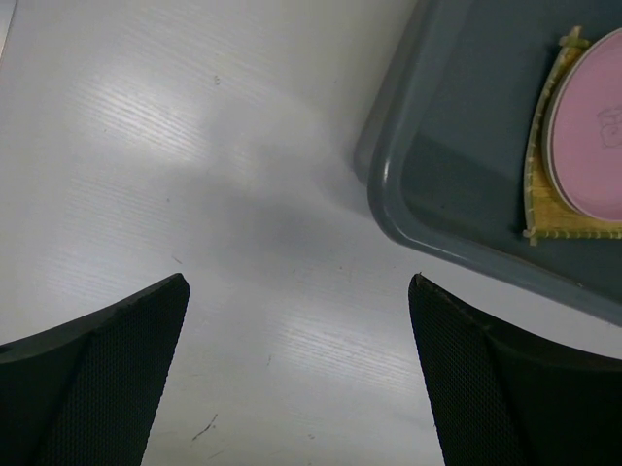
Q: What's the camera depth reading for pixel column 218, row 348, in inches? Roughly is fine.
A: Approx. 16 inches.
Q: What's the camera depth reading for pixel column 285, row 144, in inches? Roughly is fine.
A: Approx. 14 inches.
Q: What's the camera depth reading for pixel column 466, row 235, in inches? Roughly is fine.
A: Approx. 17 inches.
